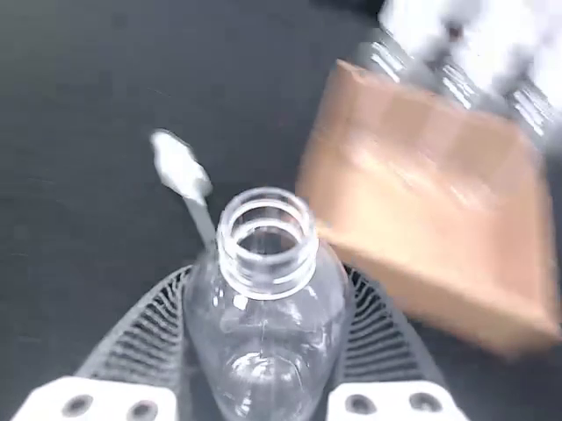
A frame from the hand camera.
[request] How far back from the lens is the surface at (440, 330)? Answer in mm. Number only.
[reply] 262
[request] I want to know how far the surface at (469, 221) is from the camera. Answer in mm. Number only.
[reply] 306
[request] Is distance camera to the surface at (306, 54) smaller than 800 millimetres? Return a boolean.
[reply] true
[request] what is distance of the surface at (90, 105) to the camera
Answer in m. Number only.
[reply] 0.319
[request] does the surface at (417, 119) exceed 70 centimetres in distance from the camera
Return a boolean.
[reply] false
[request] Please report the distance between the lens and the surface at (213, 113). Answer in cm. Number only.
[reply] 32.8
